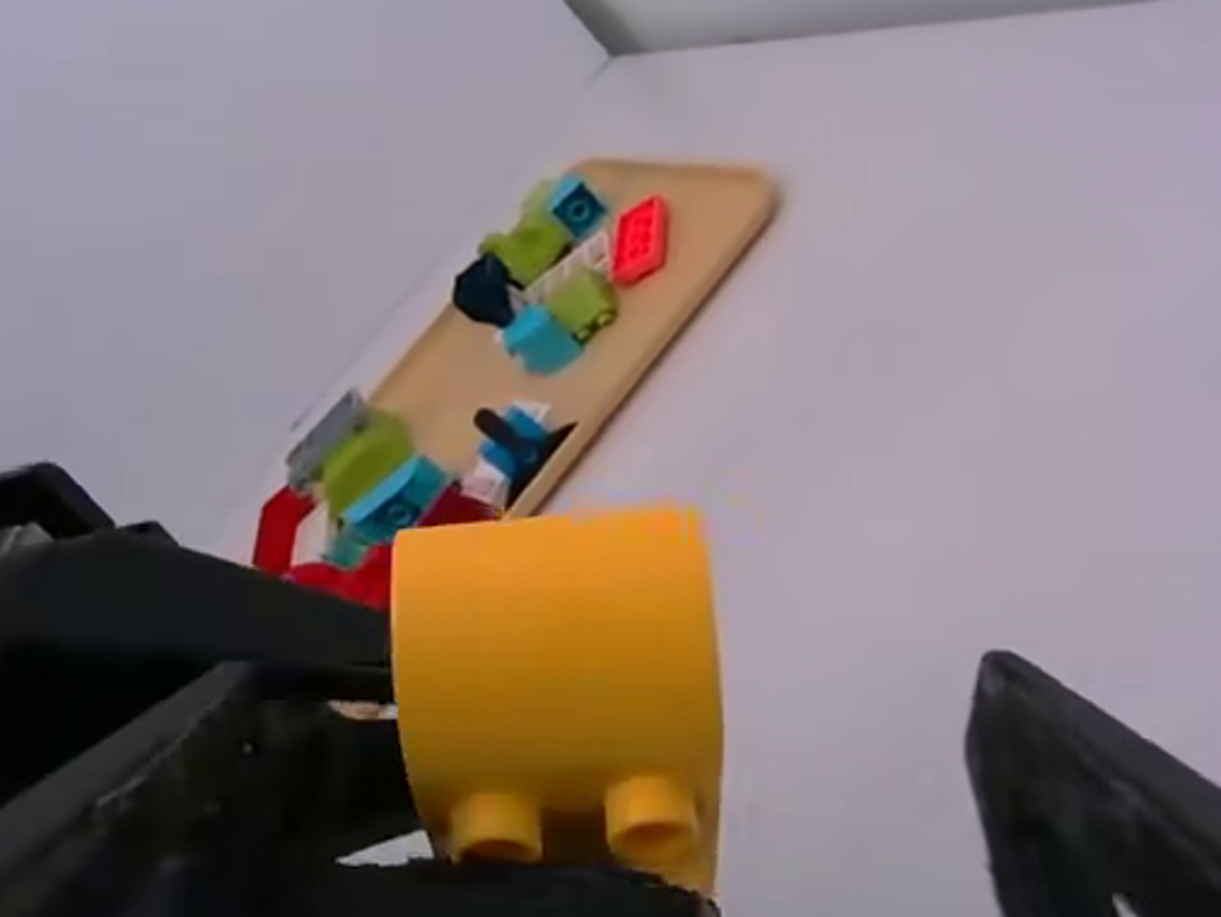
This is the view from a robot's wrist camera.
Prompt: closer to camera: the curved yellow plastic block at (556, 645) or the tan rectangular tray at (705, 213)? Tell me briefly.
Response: The nearer one is the curved yellow plastic block.

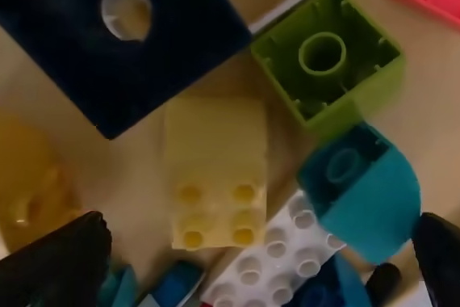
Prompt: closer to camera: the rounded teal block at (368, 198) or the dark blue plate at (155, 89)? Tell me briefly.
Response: The nearer one is the dark blue plate.

